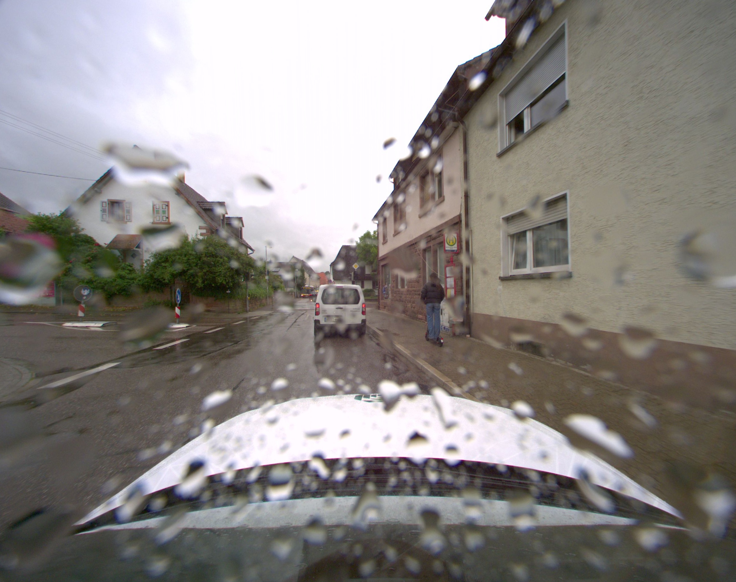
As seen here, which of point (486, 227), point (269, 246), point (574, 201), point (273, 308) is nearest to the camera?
point (574, 201)

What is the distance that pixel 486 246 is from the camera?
709cm

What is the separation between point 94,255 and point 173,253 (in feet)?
20.5

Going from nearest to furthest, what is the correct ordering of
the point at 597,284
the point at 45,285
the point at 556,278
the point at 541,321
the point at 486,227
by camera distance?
the point at 597,284, the point at 556,278, the point at 541,321, the point at 486,227, the point at 45,285

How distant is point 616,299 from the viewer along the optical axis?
4.02 meters

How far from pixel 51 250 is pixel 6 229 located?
6.01 m

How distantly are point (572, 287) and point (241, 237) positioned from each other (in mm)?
29409

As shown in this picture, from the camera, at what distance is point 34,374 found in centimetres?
547

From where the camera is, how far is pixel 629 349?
3.83 metres

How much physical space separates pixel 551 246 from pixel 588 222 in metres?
1.31

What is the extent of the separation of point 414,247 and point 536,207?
279 inches

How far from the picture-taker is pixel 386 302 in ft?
59.3

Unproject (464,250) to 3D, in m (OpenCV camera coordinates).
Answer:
(2.71, -1.14, 8.18)

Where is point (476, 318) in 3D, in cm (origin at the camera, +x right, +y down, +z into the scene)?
(284, 80, 756)

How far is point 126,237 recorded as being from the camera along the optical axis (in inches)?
760

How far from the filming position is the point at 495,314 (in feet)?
22.3

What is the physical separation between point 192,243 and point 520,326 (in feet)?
73.0

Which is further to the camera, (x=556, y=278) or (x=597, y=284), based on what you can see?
(x=556, y=278)

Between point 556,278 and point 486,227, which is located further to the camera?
point 486,227

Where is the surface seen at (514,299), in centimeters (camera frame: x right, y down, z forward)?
(313, 23, 607)

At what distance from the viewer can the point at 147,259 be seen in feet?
53.8

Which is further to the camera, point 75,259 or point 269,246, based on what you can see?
point 269,246

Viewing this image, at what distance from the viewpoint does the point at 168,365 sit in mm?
11685
